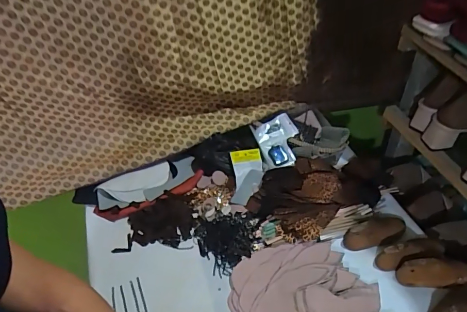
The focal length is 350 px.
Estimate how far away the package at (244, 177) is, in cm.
82.6
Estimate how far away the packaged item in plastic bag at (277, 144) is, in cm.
89.2
